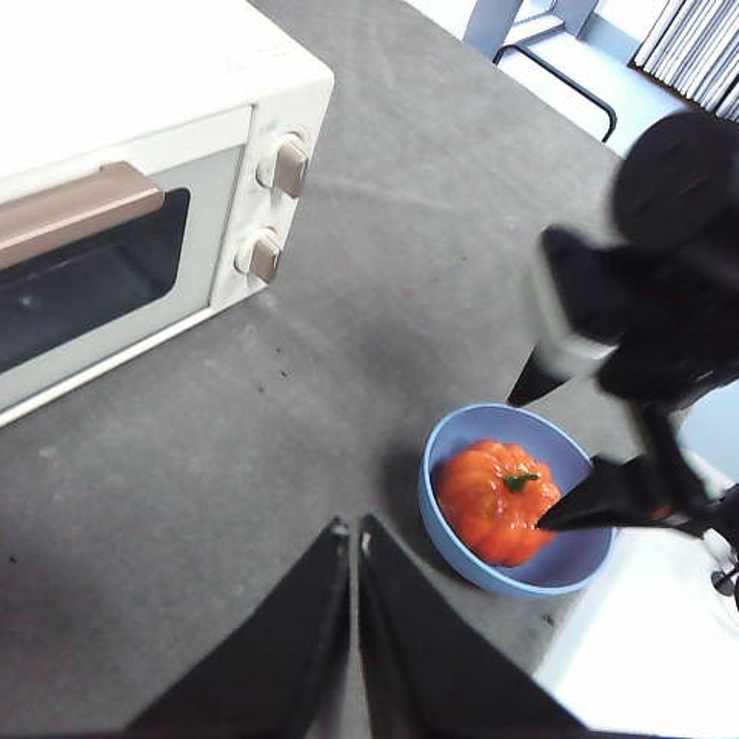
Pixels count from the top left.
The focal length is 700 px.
How wide do my fingers need to spread to hold the orange pumpkin at [494, 488]? Answer in a sentence. A grasp on the orange pumpkin at [494, 488] requires a jaw opening of about 3.1 inches.
Please tell me the depth of the orange pumpkin at [494, 488] as seen from the camera. Answer in a sentence. From the lens, the orange pumpkin at [494, 488] is about 17.8 inches away.
